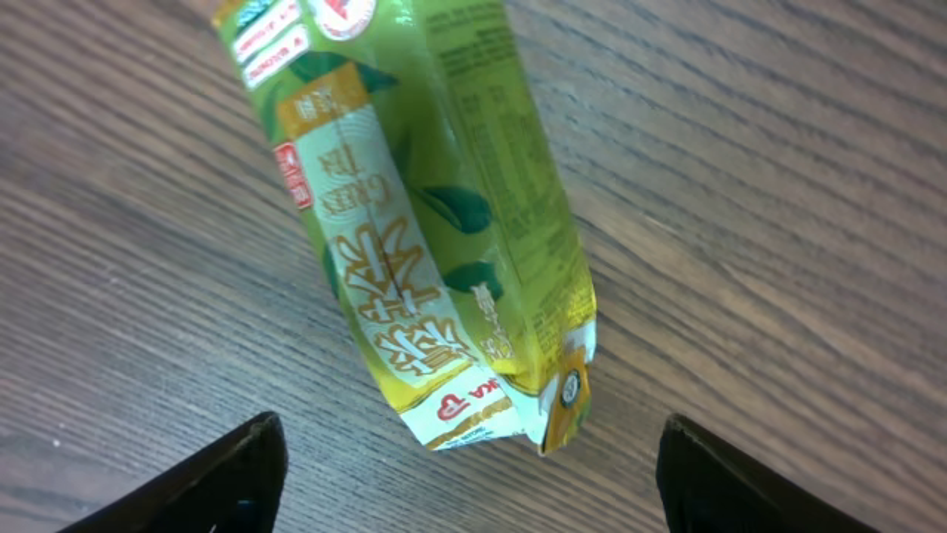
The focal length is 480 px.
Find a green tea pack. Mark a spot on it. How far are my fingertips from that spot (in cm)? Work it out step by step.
Where the fingertips would meet: pixel (468, 440), depth ≈ 9.5 cm
Green tea pack: pixel (429, 222), depth ≈ 9.7 cm
Ahead = object depth − fingertip depth = 9.7 − 9.5 = 0.2 cm
Right of the fingertips ≈ -0.8 cm
Down from the fingertips ≈ -4.3 cm
Total distance = √(ahead² + right² + down²) = √(0.2² + (-0.8)² + (-4.3)²) = 4.4 cm
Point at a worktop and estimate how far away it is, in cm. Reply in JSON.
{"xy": [770, 178], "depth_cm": 15.4}
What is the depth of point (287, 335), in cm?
15.8
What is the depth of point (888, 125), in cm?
15.1
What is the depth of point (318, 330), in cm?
15.8
